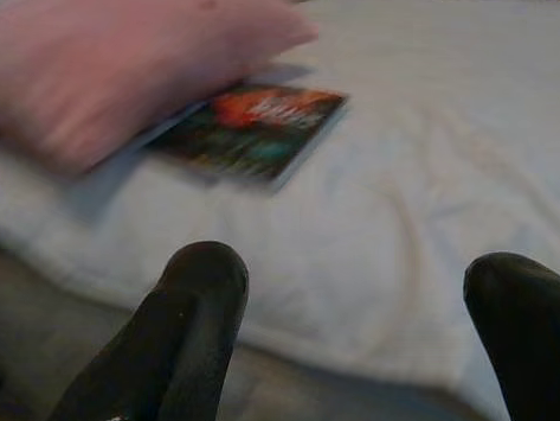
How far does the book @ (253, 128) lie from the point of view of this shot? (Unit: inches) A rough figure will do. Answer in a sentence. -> The camera is 19 inches from the book @ (253, 128).
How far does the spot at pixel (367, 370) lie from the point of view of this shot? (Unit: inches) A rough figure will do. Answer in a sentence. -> The camera is 12 inches from the spot at pixel (367, 370).
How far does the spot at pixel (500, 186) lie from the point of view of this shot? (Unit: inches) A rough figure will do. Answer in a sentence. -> The camera is 16 inches from the spot at pixel (500, 186).
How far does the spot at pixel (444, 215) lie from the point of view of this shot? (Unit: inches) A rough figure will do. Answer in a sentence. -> The camera is 15 inches from the spot at pixel (444, 215).
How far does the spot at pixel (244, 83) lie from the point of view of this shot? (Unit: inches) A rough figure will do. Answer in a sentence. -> The camera is 23 inches from the spot at pixel (244, 83).
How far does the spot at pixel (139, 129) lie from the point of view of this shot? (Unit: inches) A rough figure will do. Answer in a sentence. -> The camera is 18 inches from the spot at pixel (139, 129).
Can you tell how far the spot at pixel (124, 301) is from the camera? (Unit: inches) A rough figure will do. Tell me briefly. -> 14 inches from the camera.
